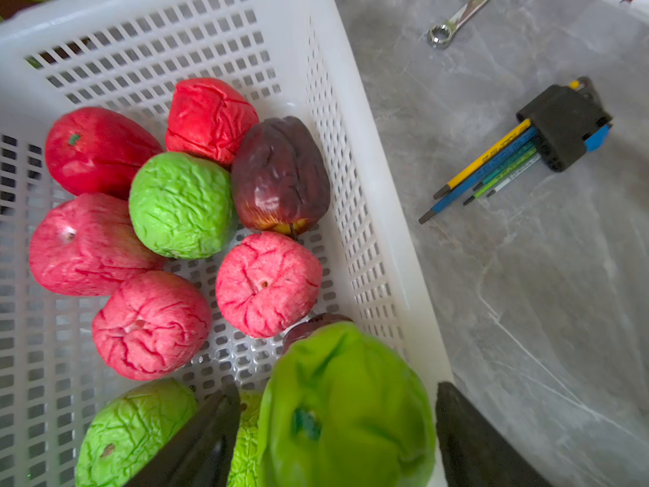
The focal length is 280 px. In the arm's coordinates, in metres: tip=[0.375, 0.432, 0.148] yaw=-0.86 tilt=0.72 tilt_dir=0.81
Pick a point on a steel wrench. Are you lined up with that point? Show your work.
Steel wrench: pixel (449, 25)
Going straight down, the gripper lands at: (336, 397)
Error right in the image ≈ 0.099 m
Error up in the image ≈ 0.284 m
Image right, in the arm's axes = (cos(yaw), sin(yaw)) = (cos(-0.86), sin(-0.86)) = (0.652, -0.758)
Image up, in the arm's axes = (-sin(yaw), cos(yaw)) = (0.758, 0.652)
Move = error right × image right + error up × image up = 0.099 × (0.652, -0.758) + 0.284 × (0.758, 0.652) = (0.280, 0.110) m
Target = tip + move = (0.375, 0.432) + (0.280, 0.110) = (0.655, 0.542) m
Distance to move = √(0.280² + 0.110²) = 0.301 m
Lined up (within 0.02 m)? 0.301 ≥ 0.02, so no
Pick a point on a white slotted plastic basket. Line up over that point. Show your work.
White slotted plastic basket: pixel (368, 187)
Going straight down, the gripper lands at: (336, 397)
Error right in the image ≈ 0.014 m
Error up in the image ≈ 0.085 m
Image right, in the arm's axes = (cos(yaw), sin(yaw)) = (cos(-0.86), sin(-0.86)) = (0.652, -0.758)
Image up, in the arm's axes = (-sin(yaw), cos(yaw)) = (0.758, 0.652)
Move = error right × image right + error up × image up = 0.014 × (0.652, -0.758) + 0.085 × (0.758, 0.652) = (0.074, 0.045) m
Target = tip + move = (0.375, 0.432) + (0.074, 0.045) = (0.449, 0.477) m
Distance to move = √(0.074² + 0.045²) = 0.087 m
Lined up before the move (within 0.02 m)? 0.087 ≥ 0.02, so no
